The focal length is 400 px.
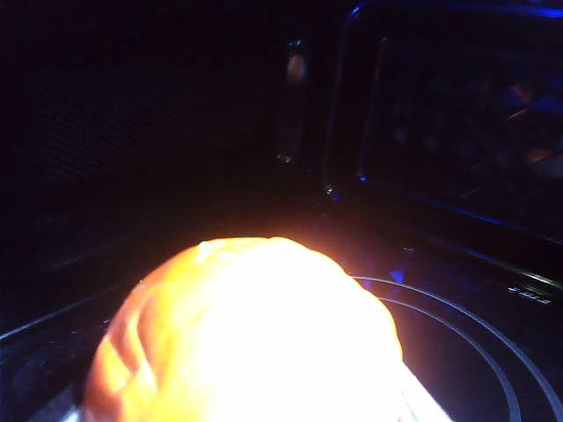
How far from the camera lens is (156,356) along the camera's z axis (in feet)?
0.249

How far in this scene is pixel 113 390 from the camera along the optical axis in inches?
2.94

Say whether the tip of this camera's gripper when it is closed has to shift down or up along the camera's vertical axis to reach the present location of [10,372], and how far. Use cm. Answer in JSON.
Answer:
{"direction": "down", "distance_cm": 3.5}

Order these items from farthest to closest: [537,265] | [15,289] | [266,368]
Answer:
1. [537,265]
2. [15,289]
3. [266,368]

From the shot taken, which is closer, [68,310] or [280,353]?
[280,353]

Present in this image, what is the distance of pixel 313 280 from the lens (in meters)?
0.088

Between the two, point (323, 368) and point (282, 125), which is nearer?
point (323, 368)

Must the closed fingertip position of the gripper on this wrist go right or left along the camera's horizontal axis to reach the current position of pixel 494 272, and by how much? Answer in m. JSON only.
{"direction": "right", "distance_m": 0.160}

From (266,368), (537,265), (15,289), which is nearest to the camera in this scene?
(266,368)

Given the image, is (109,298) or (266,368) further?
(109,298)

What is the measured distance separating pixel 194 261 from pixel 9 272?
14.5 centimetres

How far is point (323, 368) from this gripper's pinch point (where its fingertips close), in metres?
0.027

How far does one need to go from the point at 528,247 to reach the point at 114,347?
293 mm

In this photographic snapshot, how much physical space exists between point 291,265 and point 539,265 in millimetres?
264

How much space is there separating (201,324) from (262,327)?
0.012 metres

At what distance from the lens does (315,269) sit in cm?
9.1

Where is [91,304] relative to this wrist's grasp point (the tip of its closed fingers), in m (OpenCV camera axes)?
(-0.095, 0.013, 0.118)

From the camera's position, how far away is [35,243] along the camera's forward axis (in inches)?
7.72

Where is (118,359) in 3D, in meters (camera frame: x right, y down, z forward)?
(-0.033, 0.029, 0.079)

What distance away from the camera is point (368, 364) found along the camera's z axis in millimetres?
81

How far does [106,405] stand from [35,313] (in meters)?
0.154

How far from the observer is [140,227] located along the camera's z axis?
9.60 inches

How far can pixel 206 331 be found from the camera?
0.251ft

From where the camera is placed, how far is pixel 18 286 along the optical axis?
0.193 meters

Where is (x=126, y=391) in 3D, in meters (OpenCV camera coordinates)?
(-0.029, 0.033, 0.074)

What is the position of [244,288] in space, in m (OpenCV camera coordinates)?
(-0.009, 0.016, 0.083)

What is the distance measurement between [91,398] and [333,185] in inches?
12.31
